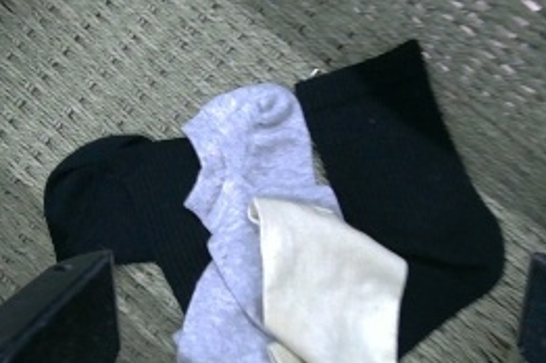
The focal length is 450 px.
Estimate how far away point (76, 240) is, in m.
0.252
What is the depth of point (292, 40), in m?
0.266
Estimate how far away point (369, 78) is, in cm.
25.2
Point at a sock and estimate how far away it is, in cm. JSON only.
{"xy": [411, 201], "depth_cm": 24.8}
